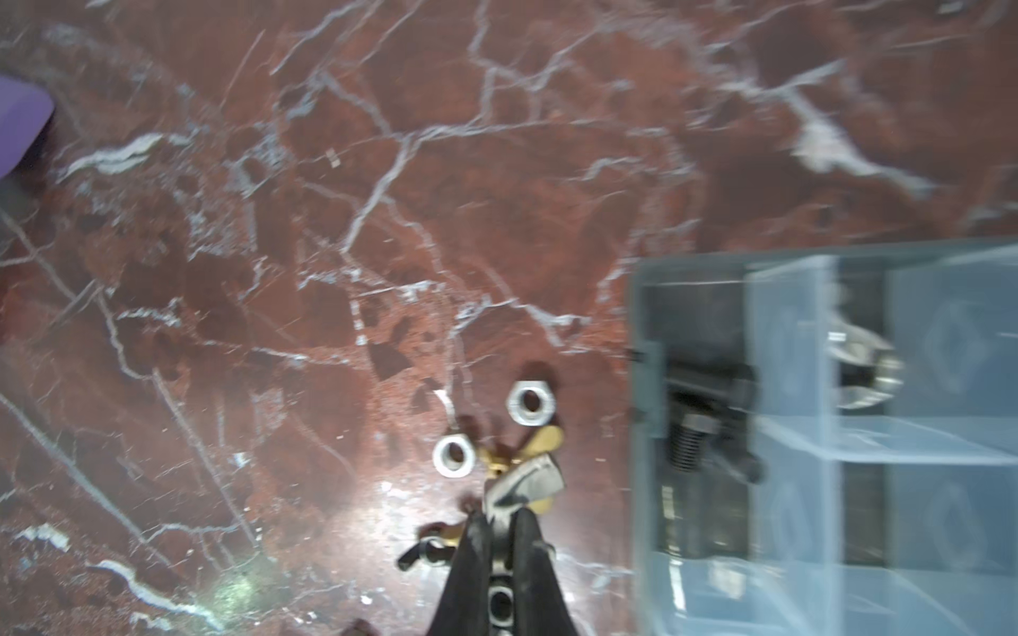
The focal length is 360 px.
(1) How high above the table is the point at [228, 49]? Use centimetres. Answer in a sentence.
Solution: Its height is 0.0cm.
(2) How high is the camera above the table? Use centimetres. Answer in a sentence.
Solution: The camera is at 21.5cm.
